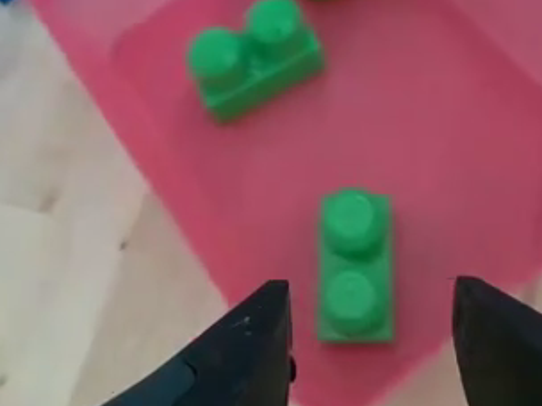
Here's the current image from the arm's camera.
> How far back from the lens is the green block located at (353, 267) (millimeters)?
228mm.
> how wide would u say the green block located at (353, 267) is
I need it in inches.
Approximately 1.2in.
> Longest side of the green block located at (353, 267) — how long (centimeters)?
6.1cm end to end.
